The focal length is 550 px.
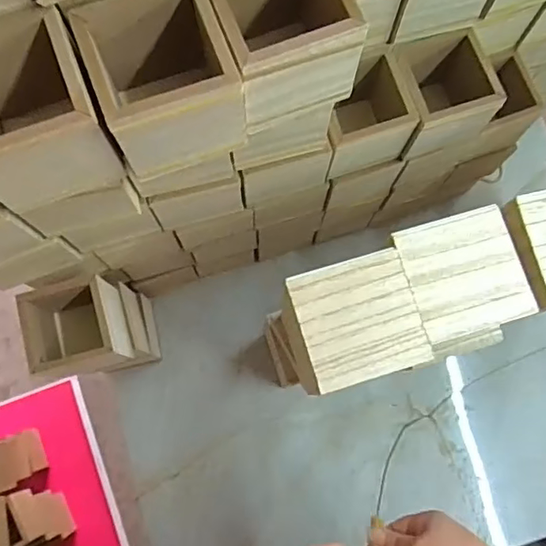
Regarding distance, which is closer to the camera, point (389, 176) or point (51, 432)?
point (389, 176)

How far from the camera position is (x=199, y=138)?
1.314ft

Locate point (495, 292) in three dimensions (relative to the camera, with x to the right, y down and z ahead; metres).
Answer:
(0.170, 0.015, 0.417)

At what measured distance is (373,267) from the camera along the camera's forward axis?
41.8cm

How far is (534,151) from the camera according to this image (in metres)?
1.007

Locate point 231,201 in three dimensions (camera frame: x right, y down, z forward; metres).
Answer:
(-0.044, -0.076, 0.580)

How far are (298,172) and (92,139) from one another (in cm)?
25.4

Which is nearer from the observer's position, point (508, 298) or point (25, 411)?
point (508, 298)

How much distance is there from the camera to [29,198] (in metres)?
0.405

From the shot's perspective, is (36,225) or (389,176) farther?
(389,176)

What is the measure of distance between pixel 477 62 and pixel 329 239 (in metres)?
0.365

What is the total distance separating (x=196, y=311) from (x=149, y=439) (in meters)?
0.217

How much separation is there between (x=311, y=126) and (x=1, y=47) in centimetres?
24.5

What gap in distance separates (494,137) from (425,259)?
0.339 meters

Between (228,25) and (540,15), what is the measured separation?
0.444m

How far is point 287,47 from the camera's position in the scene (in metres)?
0.353

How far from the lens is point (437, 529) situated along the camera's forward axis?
44.1 centimetres

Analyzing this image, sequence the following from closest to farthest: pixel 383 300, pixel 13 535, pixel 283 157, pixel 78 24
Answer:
1. pixel 78 24
2. pixel 383 300
3. pixel 283 157
4. pixel 13 535

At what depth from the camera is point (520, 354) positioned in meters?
0.930

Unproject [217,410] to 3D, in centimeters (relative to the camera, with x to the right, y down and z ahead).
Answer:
(-8.8, 21.8, 86.8)

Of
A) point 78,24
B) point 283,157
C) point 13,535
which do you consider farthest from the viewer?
point 13,535

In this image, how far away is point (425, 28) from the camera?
0.557m

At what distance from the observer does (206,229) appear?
64.5 cm
